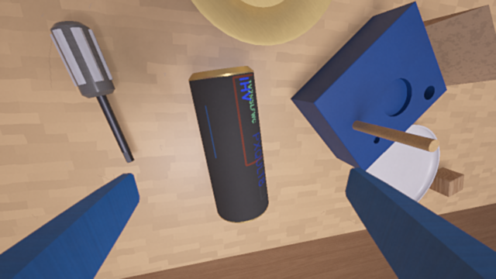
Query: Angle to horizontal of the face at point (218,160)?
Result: About 41 degrees
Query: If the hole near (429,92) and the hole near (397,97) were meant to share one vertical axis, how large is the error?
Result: About 4.2 centimetres
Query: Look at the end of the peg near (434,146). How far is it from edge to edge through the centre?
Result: About 0.9 centimetres
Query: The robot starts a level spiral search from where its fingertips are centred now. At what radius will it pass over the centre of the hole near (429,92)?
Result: About 21.8 centimetres
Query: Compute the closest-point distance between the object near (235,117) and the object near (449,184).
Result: About 28.3 centimetres
